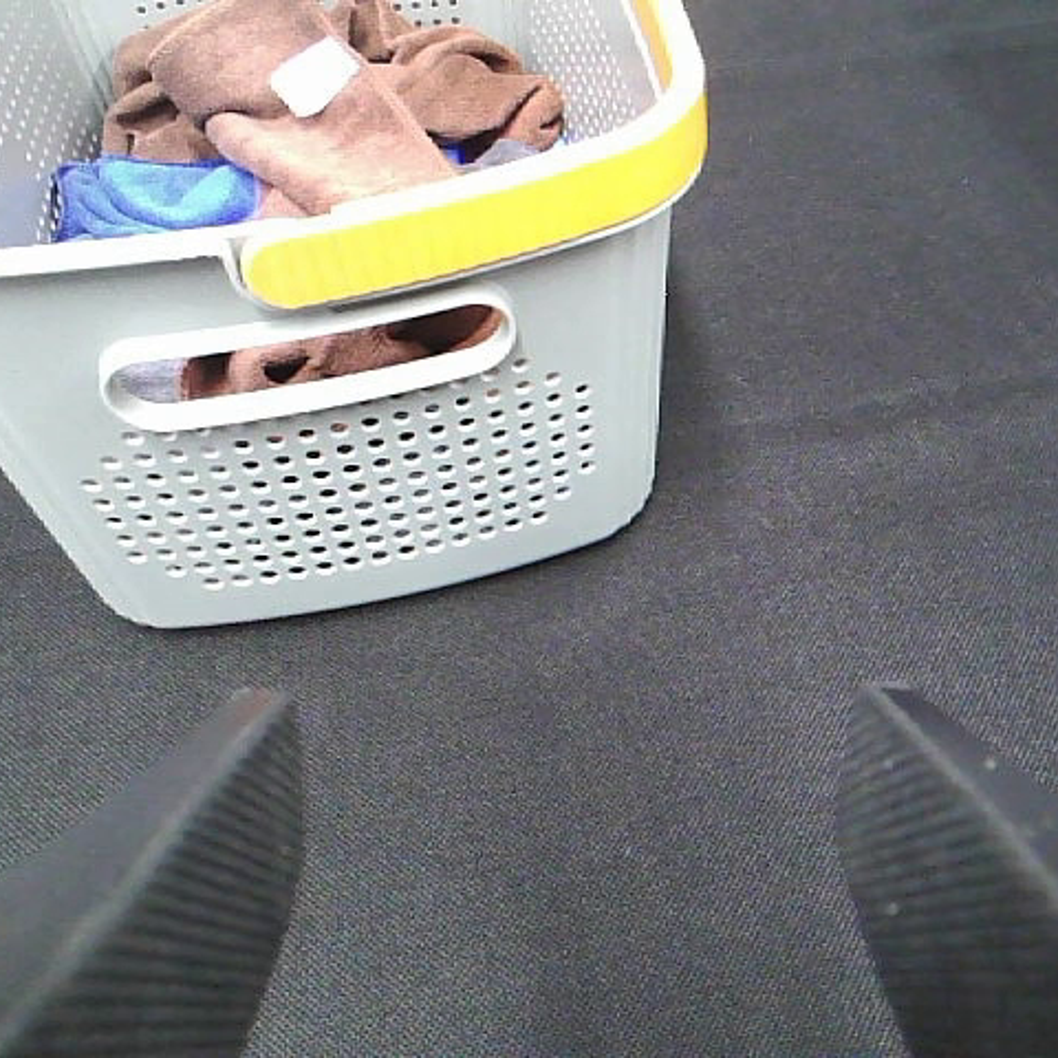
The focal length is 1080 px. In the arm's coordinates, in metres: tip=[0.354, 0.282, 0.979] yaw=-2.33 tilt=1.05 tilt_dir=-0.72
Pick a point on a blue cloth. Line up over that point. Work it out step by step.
Blue cloth: pixel (155, 186)
Spot straight below the gripper: below the image
Offset right in the image ~ -0.189 m
Offset up in the image ~ 0.357 m
Image right, in the arm's axes = (cos(yaw), sin(yaw)) = (cos(-2.33), sin(-2.33)) = (-0.688, -0.725)
Image up, in the arm's axes = (-sin(yaw), cos(yaw)) = (0.725, -0.688)
Move = offset right * image right + offset up * image up = -0.189 * (-0.688, -0.725) + 0.357 * (0.725, -0.688) = (0.389, -0.109) m
Target = tip + move = (0.354, 0.282) + (0.389, -0.109) = (0.743, 0.173) m
Length of the move = sqrt(0.389**2 + (-0.109)**2) = 0.404 m
Lined up already (within 0.02 m)? 0.404 >= 0.02, so no
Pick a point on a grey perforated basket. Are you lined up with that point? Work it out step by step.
Grey perforated basket: pixel (373, 474)
Spot straight below the gripper: below the image
Offset right in the image ~ -0.071 m
Offset up in the image ~ 0.178 m
Image right, in the arm's axes = (cos(yaw), sin(yaw)) = (cos(-2.33), sin(-2.33)) = (-0.688, -0.725)
Image up, in the arm's axes = (-sin(yaw), cos(yaw)) = (0.725, -0.688)
Move = offset right * image right + offset up * image up = -0.071 * (-0.688, -0.725) + 0.178 * (0.725, -0.688) = (0.178, -0.071) m
Target = tip + move = (0.354, 0.282) + (0.178, -0.071) = (0.532, 0.211) m
Length of the move = sqrt(0.178**2 + (-0.071)**2) = 0.192 m
Lined up (within 0.02 m)? 0.192 >= 0.02, so no
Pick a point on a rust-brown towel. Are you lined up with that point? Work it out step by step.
Rust-brown towel: pixel (340, 100)
Spot straight below the gripper: below the image
Offset right in the image ~ -0.101 m
Offset up in the image ~ 0.366 m
Image right, in the arm's axes = (cos(yaw), sin(yaw)) = (cos(-2.33), sin(-2.33)) = (-0.688, -0.725)
Image up, in the arm's axes = (-sin(yaw), cos(yaw)) = (0.725, -0.688)
Move = offset right * image right + offset up * image up = -0.101 * (-0.688, -0.725) + 0.366 * (0.725, -0.688) = (0.335, -0.179) m
Target = tip + move = (0.354, 0.282) + (0.335, -0.179) = (0.689, 0.103) m
Length of the move = sqrt(0.335**2 + (-0.179)**2) = 0.380 m
Lined up (within 0.02 m)? 0.380 >= 0.02, so no
